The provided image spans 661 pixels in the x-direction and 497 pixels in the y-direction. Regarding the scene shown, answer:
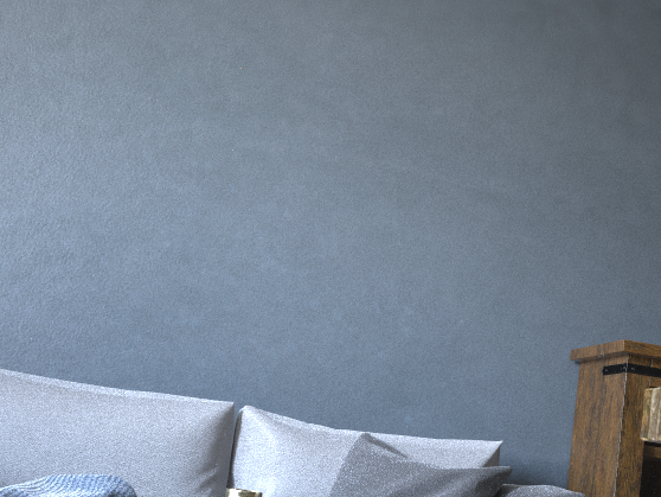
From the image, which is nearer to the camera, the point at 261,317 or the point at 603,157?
the point at 261,317

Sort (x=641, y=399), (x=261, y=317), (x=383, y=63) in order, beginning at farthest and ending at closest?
(x=383, y=63) → (x=261, y=317) → (x=641, y=399)

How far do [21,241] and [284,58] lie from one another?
3.63ft

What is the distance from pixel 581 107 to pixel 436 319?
101 cm

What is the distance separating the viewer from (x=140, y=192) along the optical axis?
143 inches

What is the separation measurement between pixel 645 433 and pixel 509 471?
2514mm

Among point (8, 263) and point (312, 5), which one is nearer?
point (8, 263)

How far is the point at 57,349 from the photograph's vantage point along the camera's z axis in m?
3.51

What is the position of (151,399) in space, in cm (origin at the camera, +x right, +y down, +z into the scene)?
(-54, 46, 324)

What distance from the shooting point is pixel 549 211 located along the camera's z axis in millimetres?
3886

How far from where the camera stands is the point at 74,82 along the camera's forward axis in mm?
3669

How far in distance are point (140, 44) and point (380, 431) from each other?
1.58 m

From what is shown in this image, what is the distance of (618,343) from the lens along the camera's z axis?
3383 millimetres

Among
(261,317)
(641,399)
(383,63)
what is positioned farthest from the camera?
(383,63)

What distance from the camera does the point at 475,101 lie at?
3909 mm

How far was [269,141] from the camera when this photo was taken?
3.75 meters

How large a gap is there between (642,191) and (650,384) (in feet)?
2.94

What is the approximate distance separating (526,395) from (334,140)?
115cm

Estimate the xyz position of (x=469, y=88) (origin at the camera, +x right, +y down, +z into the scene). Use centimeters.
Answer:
(52, -60, 391)

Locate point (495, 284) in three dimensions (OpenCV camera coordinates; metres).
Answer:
(0.60, 0.13, 3.80)

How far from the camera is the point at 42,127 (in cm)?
362

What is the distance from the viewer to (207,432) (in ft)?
10.5
